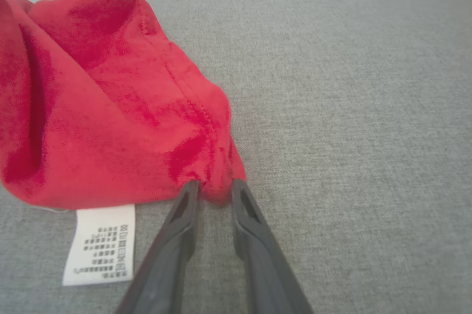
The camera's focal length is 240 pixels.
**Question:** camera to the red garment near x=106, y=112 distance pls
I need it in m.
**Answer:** 0.116 m

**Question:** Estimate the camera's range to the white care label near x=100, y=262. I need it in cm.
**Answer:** 9.9 cm

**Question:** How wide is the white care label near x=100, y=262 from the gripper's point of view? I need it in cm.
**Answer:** 2.7 cm

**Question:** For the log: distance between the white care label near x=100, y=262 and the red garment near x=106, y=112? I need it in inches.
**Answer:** 2.7 in

